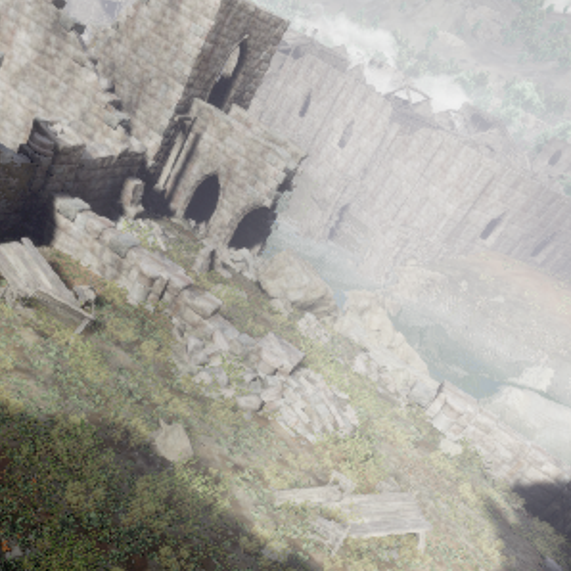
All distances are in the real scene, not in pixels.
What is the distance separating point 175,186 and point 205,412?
16640 millimetres

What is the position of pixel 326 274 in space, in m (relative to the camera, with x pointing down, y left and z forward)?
(-0.69, -2.50, 42.96)

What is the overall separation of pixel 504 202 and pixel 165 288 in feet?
129

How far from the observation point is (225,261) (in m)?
27.1

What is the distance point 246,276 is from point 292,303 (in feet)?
8.95

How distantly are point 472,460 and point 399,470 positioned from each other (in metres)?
4.18

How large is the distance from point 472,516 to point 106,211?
1701cm

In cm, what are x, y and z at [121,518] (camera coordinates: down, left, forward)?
(441, 312, 1112)

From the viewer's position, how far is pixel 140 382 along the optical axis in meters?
15.5

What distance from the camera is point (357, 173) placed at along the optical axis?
192 ft

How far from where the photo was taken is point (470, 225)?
51545 mm

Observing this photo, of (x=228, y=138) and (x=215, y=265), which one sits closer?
(x=215, y=265)

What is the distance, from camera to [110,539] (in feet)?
35.1

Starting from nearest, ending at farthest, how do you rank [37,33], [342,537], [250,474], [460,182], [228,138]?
[342,537], [250,474], [37,33], [228,138], [460,182]

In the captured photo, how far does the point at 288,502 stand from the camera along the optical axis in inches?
544

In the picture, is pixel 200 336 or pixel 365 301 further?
pixel 365 301

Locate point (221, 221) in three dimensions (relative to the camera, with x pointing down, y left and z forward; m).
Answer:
(-3.01, 3.16, 28.75)

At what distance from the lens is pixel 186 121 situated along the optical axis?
1077 inches

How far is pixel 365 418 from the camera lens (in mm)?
19299

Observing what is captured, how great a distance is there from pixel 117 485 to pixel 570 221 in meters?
53.4

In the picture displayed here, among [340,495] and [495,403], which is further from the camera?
[495,403]

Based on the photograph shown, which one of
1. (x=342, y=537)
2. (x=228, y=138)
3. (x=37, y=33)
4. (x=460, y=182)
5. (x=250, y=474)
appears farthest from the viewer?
(x=460, y=182)

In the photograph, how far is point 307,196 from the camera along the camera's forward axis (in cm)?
5921
